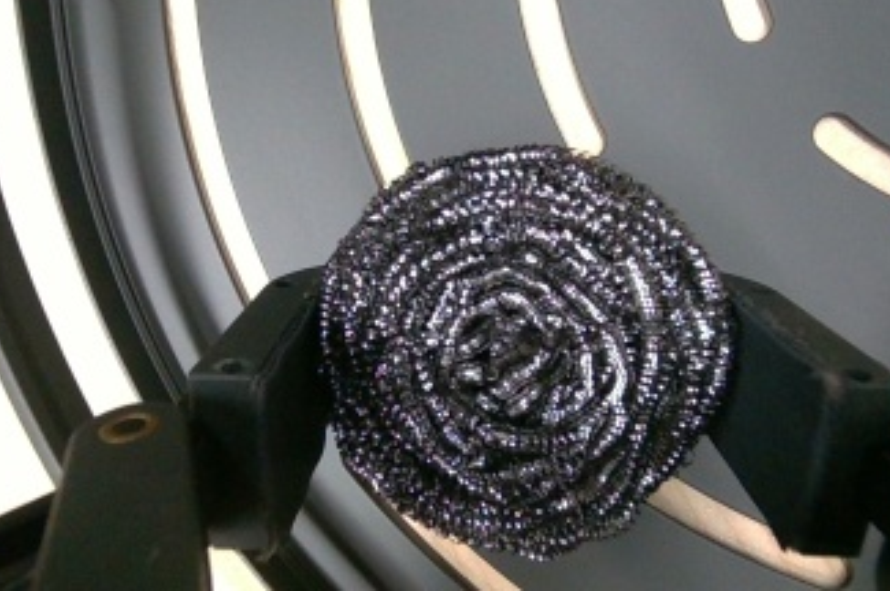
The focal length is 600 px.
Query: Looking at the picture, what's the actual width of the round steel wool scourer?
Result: 2.1 in
